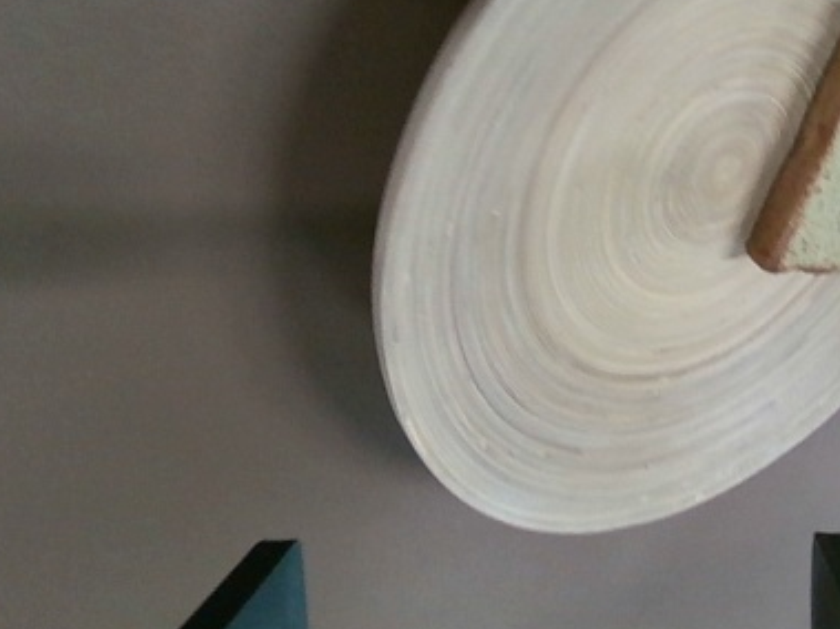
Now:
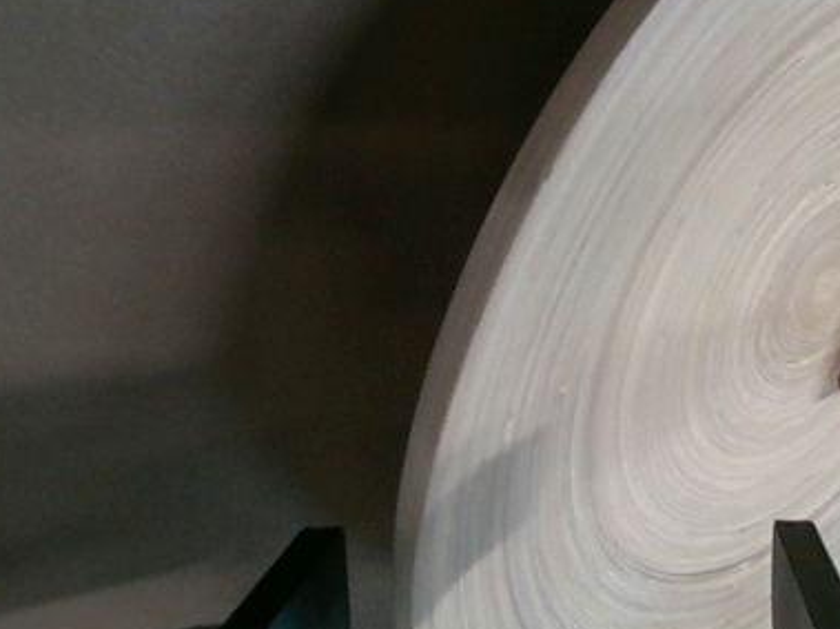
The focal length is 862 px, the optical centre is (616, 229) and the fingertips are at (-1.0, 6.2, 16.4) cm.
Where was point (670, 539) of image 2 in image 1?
[595, 343]
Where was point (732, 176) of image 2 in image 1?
[628, 77]
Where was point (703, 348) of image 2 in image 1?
[616, 203]
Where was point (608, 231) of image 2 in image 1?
[517, 106]
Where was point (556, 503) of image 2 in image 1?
[495, 291]
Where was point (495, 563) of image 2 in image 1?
[446, 320]
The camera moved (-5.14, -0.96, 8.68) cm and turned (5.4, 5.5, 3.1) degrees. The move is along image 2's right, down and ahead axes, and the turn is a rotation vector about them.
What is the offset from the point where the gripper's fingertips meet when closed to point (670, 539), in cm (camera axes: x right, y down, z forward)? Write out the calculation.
Match in image 1: (595, 343)
Lens distortion: small
Without the rotation = (595, 343) rotated by (-5.4, -5.5, -3.1) degrees = (519, 431)
Disparity in x = 519 - 670 = -151 px
Pixels from centre = 519 - 616 = -97 px
Depth = (focal length * move right - pixels from centre * move ahead) / disparity = (862 * (-5.14) - (-97) * 8.68) / (-151) = (-4430.68 - (-841.96)) / (-151) = -3588.72 / (-151) = 23.8 cm
Right of the camera = (x - centre x) * depth / focal length = (670 - 616) * 23.8 / 862 = 1.5 cm
Down from the camera = (y - centre y) * depth / focal length = (539 - 229) * 23.8 / 862 = 8.6 cm
Offset = (right, down, depth) - fingertips = (1.5, 8.6, 23.8) - (-1.0, 6.2, 16.4) = (2.5, 2.4, 7.4) cm
If I closed now, would that point be between the fingertips? no
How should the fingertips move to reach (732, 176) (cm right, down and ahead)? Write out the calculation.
Match in image 1: (628, 77)
Lens distortion: small
Without the rotation = (628, 77) rotated by (-5.4, -5.5, -3.1) degrees = (539, 161)
Disparity in x = 539 - 732 = -193 px
Pixels from centre = 539 - 616 = -77 px
Depth = (focal length * move right - pixels from centre * move ahead) / disparity = (862 * (-5.14) - (-77) * 8.68) / (-193) = (-4430.68 - (-668.36)) / (-193) = -3762.32 / (-193) = 19.5 cm
Right of the camera = (x - centre x) * depth / focal length = (732 - 616) * 19.5 / 862 = 2.6 cm
Down from the camera = (y - centre y) * depth / focal length = (176 - 229) * 19.5 / 862 = -1.2 cm
Offset = (right, down, depth) - fingertips = (2.6, -1.2, 19.5) - (-1.0, 6.2, 16.4) = (3.6, -7.4, 3.1) cm
If I closed now, would that point be between the fingertips? no
